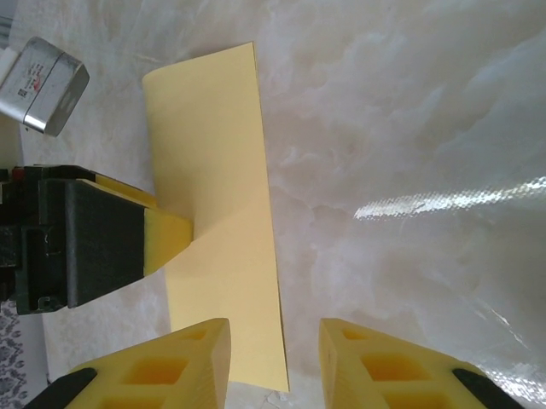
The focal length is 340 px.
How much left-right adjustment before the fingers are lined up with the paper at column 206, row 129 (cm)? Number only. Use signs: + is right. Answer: -4.3
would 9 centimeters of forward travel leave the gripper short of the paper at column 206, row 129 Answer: Yes.
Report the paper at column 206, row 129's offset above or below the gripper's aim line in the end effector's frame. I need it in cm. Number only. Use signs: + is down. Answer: -2.4
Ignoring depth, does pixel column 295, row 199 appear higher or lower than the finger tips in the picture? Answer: Higher.
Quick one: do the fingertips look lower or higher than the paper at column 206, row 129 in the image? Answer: Lower.
